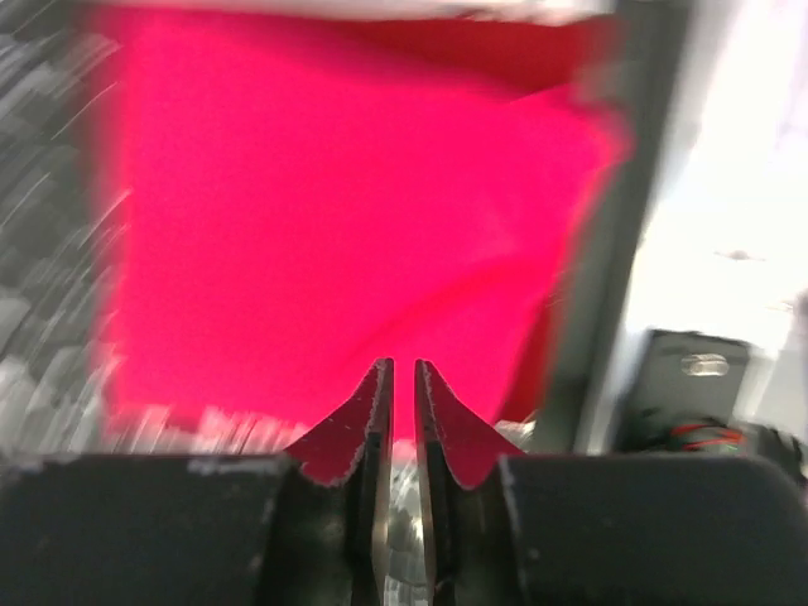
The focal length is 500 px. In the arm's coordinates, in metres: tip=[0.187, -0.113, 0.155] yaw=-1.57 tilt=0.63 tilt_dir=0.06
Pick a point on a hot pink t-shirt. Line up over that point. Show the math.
Hot pink t-shirt: at (344, 202)
Where the gripper would land: (416, 284)
Gap right in the image ≈ -0.040 m
Gap up in the image ≈ 0.047 m
Image right, in the arm's axes = (cos(yaw), sin(yaw)) = (cos(-1.57), sin(-1.57)) = (0.001, -1.000)
Image up, in the arm's axes = (-sin(yaw), cos(yaw)) = (1.000, 0.001)
Move = gap right × image right + gap up × image up = -0.040 × (0.001, -1.000) + 0.047 × (1.000, 0.001) = (0.047, 0.040) m
Target = tip + move = (0.187, -0.113) + (0.047, 0.040) = (0.234, -0.073) m
Length of the move = √(0.047² + 0.040²) = 0.062 m
Already lined up (within 0.02 m)? 0.062 ≥ 0.02, so no
